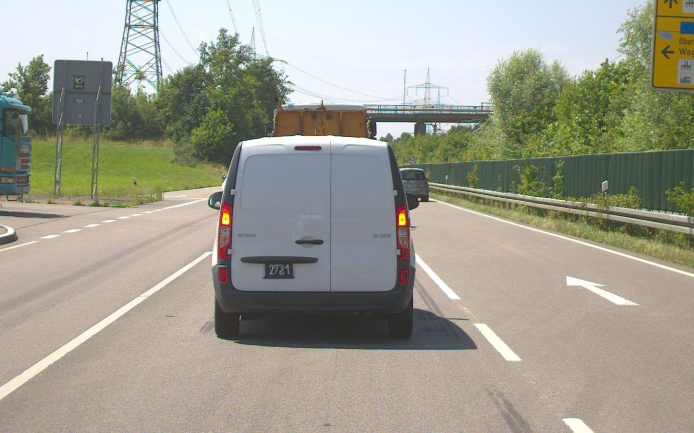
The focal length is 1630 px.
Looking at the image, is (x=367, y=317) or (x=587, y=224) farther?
(x=587, y=224)

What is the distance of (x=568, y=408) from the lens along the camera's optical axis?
1043cm

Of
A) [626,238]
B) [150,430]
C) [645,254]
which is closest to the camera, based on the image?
[150,430]

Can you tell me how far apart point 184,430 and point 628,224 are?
2896cm

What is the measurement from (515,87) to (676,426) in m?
70.8

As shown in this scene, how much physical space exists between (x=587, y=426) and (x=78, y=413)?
3.07 metres

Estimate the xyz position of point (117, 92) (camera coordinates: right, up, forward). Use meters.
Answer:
(-9.12, 4.91, 64.70)

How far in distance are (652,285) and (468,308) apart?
4.90m

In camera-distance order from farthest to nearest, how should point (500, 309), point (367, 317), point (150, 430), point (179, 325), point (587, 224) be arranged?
point (587, 224) → point (500, 309) → point (179, 325) → point (367, 317) → point (150, 430)

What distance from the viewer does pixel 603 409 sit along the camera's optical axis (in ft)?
33.9

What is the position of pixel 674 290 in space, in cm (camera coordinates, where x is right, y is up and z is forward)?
(414, -94, 2076)

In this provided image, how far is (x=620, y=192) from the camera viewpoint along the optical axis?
37.9 meters

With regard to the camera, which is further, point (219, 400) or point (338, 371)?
point (338, 371)

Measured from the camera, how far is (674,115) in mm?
44943

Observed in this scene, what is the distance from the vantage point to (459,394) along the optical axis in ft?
36.2

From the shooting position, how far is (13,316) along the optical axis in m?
16.3

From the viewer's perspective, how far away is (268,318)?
46.7ft

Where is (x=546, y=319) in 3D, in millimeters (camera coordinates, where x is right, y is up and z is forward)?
(2021, -1038, 16567)

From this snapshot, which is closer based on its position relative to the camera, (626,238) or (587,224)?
(626,238)

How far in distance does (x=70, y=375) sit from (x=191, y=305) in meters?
6.08

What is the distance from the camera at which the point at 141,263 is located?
82.4 ft

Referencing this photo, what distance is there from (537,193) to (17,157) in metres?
16.9

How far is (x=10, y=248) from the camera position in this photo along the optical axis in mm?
28914
